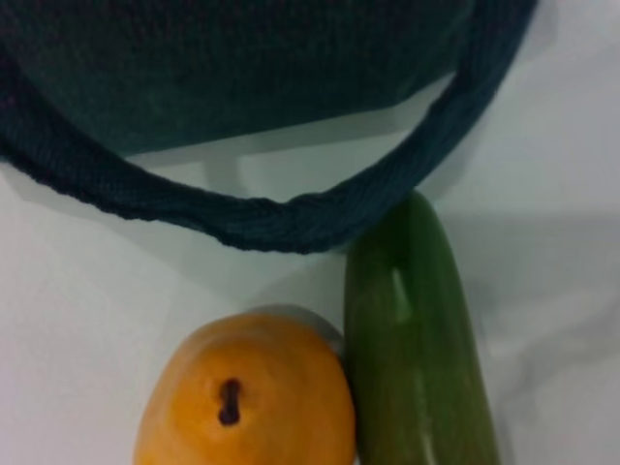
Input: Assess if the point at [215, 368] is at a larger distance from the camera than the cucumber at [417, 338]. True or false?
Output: False.
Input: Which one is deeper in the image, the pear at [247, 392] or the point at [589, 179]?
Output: The point at [589, 179].
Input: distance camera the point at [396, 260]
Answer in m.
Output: 0.207 meters.
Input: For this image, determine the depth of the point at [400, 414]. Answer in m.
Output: 0.193 meters.
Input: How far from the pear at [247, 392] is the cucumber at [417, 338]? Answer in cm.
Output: 6.8 centimeters.
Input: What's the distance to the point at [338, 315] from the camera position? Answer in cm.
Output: 25.2 centimeters.
